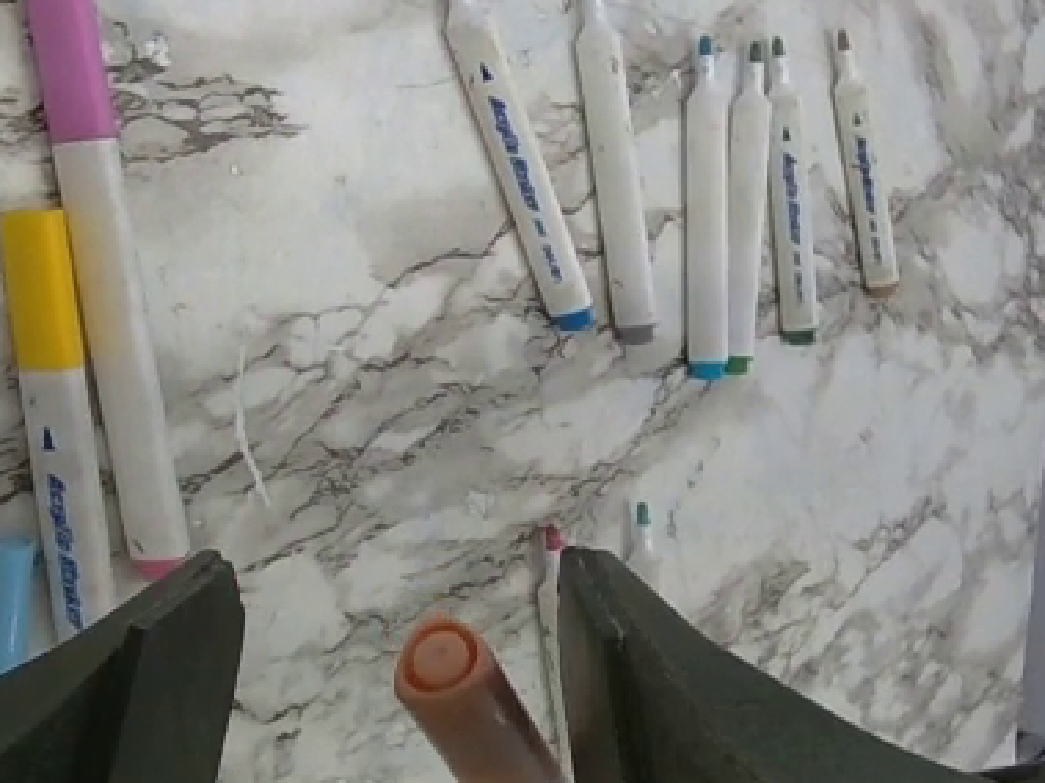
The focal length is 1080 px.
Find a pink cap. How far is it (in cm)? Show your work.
Location: (67, 53)
Opposite edges: (33, 64), (100, 51)
Size in the image = sqrt((100 - 33)**2 + (64 - 51)**2) = 68 px
Real size ~ 1.3 cm
Depth = focal length * real size / size in the image = 1080 * 1.3 / 68 = 20.6 cm
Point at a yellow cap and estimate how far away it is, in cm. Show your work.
Location: (39, 288)
Opposite edges: (29, 210), (51, 371)
Size in the image = sqrt((51 - 29)**2 + (371 - 210)**2) = 162 px
Real size ~ 3.0 cm
Depth = focal length * real size / size in the image = 1080 * 3.0 / 162 = 20.0 cm
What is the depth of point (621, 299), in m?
0.331
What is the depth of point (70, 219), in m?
0.209
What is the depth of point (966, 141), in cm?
50.7
